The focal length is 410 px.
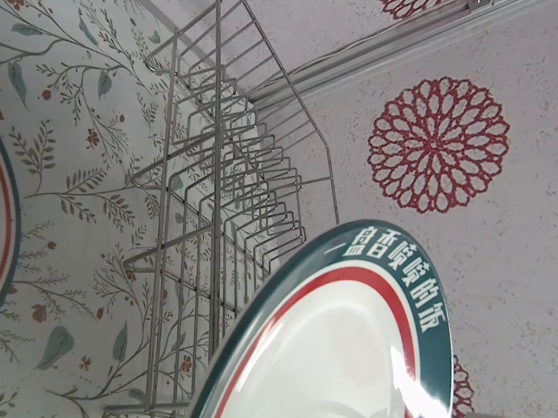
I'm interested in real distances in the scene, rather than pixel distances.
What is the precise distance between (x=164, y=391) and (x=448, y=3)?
677 millimetres

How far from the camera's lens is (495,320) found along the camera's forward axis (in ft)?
2.05

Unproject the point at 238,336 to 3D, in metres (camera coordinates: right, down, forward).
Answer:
(-0.012, 0.035, 0.116)

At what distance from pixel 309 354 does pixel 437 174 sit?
59.2cm

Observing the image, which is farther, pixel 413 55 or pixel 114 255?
pixel 413 55

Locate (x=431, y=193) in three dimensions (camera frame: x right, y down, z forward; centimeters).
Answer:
(24.5, -2.0, 69.3)

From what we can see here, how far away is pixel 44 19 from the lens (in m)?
0.34

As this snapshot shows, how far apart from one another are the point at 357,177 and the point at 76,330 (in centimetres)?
55.7

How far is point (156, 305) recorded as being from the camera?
1.196 feet

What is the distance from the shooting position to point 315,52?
0.74 meters

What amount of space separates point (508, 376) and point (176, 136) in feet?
1.86

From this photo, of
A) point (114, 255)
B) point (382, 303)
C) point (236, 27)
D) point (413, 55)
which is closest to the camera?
point (382, 303)

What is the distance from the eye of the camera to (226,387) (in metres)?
0.11

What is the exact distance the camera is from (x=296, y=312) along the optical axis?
0.15 meters

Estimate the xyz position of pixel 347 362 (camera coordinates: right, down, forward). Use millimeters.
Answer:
(31, 68, 186)

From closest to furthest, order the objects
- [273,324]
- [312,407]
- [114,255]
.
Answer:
[273,324]
[312,407]
[114,255]

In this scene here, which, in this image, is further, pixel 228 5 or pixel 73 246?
pixel 228 5

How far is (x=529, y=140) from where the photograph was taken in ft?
2.14

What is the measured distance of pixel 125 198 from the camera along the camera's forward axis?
0.37 m

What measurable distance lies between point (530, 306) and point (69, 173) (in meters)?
0.63

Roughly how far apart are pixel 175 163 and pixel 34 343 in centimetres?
25.3

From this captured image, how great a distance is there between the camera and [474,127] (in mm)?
684
